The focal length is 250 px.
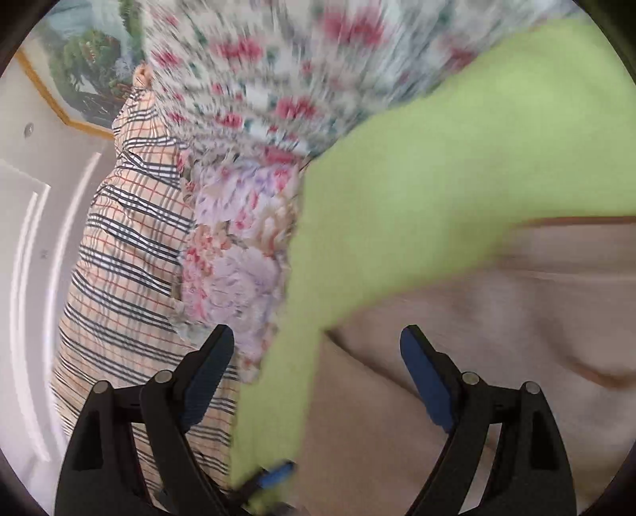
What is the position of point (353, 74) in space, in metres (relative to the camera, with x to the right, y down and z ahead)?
(0.032, -0.158, 0.158)

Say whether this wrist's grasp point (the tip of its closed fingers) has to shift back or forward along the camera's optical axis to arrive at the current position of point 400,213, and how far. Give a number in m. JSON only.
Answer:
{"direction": "forward", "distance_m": 0.044}

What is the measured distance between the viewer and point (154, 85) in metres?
0.219

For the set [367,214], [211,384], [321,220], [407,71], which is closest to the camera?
[211,384]

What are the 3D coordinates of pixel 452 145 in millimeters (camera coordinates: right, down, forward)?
(92, -78, 130)

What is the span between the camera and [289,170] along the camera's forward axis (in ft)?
1.241

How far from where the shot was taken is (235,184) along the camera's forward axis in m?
0.411

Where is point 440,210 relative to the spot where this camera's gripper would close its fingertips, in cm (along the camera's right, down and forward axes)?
(7.9, -6.9, 0.9)

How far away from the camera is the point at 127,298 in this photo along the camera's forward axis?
15.85 inches

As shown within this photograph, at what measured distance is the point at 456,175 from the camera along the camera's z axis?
5.00 inches

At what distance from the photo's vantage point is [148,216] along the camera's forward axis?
1.382ft

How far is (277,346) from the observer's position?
1.143 feet

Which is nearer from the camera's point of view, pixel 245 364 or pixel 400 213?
pixel 400 213

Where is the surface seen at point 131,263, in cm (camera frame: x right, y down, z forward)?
(-38.6, 0.4, 41.0)

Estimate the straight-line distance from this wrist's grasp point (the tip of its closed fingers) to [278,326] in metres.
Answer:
0.242

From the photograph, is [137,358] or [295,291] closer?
[295,291]

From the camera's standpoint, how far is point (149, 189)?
410mm

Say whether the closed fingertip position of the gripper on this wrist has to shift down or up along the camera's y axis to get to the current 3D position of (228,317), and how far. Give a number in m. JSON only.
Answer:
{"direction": "down", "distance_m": 0.067}

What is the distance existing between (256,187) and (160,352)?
0.406 m

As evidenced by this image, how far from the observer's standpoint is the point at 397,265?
0.172m

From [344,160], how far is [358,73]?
0.109 m

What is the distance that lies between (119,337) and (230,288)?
0.295 metres

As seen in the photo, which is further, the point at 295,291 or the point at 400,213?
the point at 295,291

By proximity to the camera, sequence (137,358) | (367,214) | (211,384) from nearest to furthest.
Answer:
1. (211,384)
2. (367,214)
3. (137,358)

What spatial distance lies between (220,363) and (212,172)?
1.456 feet

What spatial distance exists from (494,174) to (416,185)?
6.4 centimetres

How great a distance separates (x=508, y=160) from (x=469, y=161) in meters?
0.028
